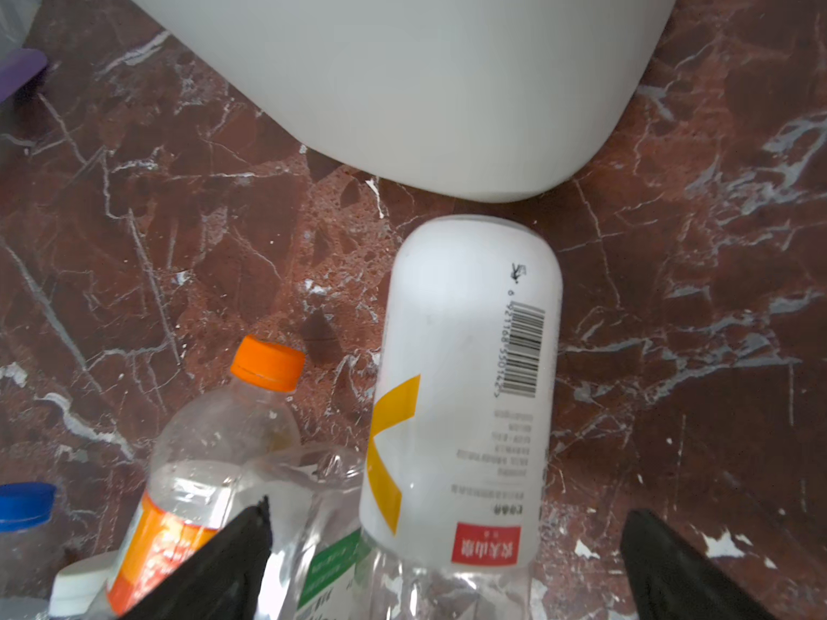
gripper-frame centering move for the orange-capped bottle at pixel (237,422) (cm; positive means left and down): (8.7, 2.3)
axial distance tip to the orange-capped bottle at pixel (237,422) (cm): 6.2
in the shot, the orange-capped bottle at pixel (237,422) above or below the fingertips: above
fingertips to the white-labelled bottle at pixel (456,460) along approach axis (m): 0.018
